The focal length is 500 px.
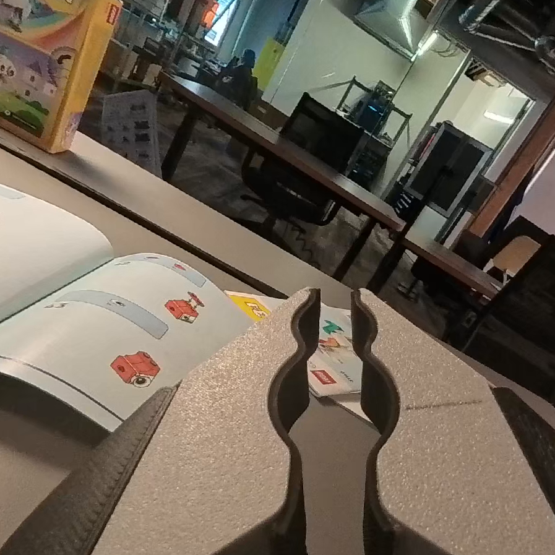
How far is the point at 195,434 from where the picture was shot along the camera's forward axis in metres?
0.085

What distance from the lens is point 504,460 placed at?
0.240 ft

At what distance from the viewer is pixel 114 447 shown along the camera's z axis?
0.084 meters

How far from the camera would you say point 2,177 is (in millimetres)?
391

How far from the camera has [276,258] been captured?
56.6 cm

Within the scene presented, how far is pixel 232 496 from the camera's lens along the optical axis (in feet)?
0.237

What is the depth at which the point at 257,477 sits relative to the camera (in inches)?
2.95

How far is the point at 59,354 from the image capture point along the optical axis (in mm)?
212

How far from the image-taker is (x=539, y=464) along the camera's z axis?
7.2cm
